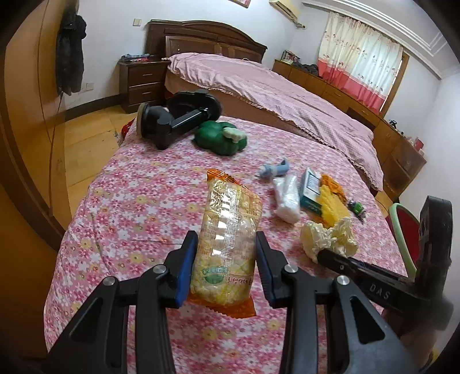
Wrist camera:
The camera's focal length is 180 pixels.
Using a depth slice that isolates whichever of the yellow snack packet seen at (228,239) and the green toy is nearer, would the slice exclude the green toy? Yes
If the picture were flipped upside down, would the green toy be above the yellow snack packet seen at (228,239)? No
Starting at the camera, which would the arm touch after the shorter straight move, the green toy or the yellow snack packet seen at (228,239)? The yellow snack packet
